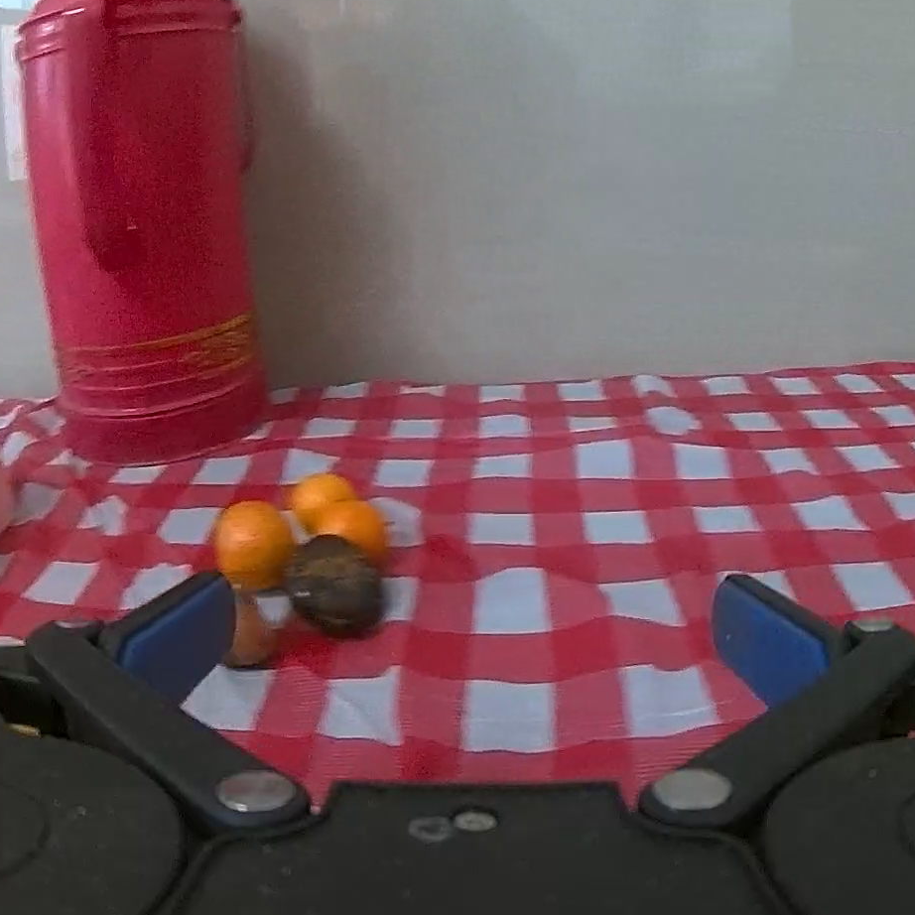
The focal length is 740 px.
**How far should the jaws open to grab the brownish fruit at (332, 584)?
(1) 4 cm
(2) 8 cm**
1

